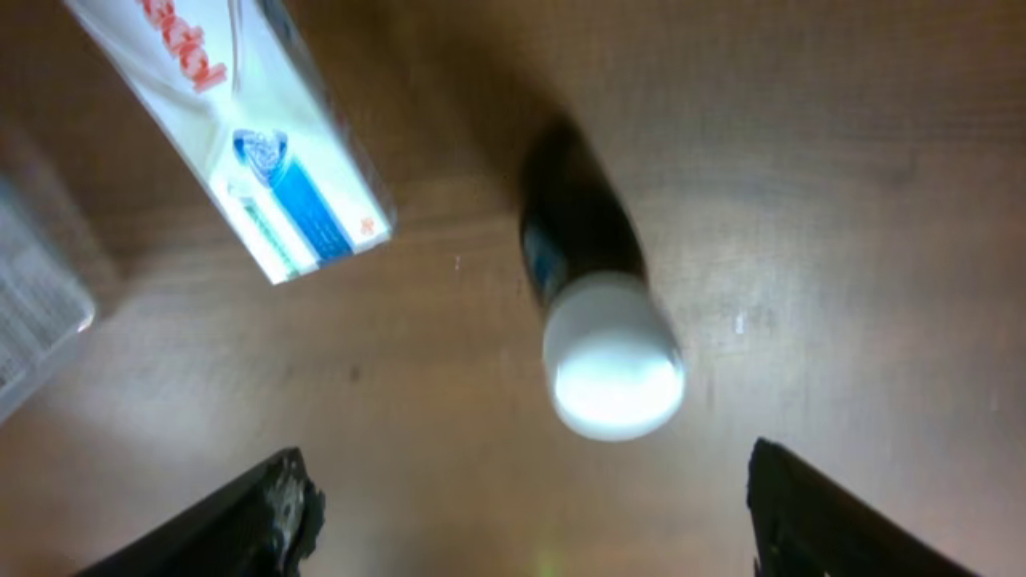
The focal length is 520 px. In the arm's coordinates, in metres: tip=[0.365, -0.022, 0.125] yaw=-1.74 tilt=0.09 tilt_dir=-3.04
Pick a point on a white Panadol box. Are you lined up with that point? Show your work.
White Panadol box: pixel (209, 55)
Spot straight below the gripper: (501, 212)
Error right in the image ≈ -0.087 m
Error up in the image ≈ 0.061 m
Image right, in the arm's axes = (cos(yaw), sin(yaw)) = (cos(-1.74), sin(-1.74)) = (-0.168, -0.986)
Image up, in the arm's axes = (-sin(yaw), cos(yaw)) = (0.986, -0.168)
Move = error right × image right + error up × image up = -0.087 × (-0.168, -0.986) + 0.061 × (0.986, -0.168) = (0.075, 0.076) m
New position = tip + move = (0.365, -0.022) + (0.075, 0.076) = (0.440, 0.054) m
Length of the move = √(0.075² + 0.076²) = 0.107 m
Lined up (within 0.02 m)? 0.107 ≥ 0.02, so no
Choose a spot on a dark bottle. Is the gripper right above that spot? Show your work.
Dark bottle: pixel (614, 366)
Spot straight below the gripper: (501, 212)
Error right in the image ≈ 0.021 m
Error up in the image ≈ 0.011 m (measured parallel to the ground, though from here the point appears below the landing spot)
Image right, in the arm's axes = (cos(yaw), sin(yaw)) = (cos(-1.74), sin(-1.74)) = (-0.168, -0.986)
Image up, in the arm's axes = (-sin(yaw), cos(yaw)) = (0.986, -0.168)
Move = error right × image right + error up × image up = 0.021 × (-0.168, -0.986) + 0.011 × (0.986, -0.168) = (0.007, -0.023) m
New position = tip + move = (0.365, -0.022) + (0.007, -0.023) = (0.372, -0.045) m
Length of the move = √(0.007² + (-0.023)²) = 0.024 m
Lined up (within 0.02 m)? 0.024 ≥ 0.02, so no
